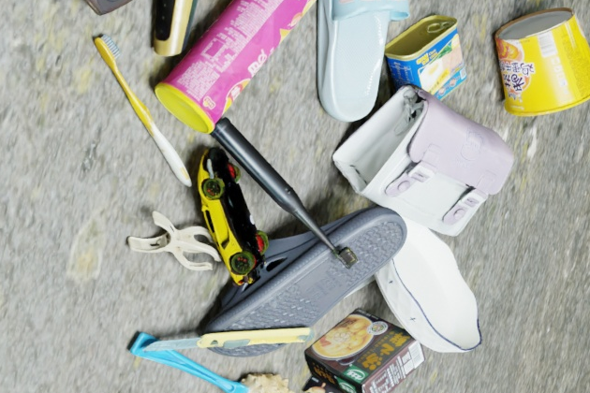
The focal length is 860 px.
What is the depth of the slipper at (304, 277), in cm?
100.3
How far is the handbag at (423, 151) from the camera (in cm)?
106.9
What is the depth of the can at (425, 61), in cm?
108.2
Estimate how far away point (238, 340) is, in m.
0.949
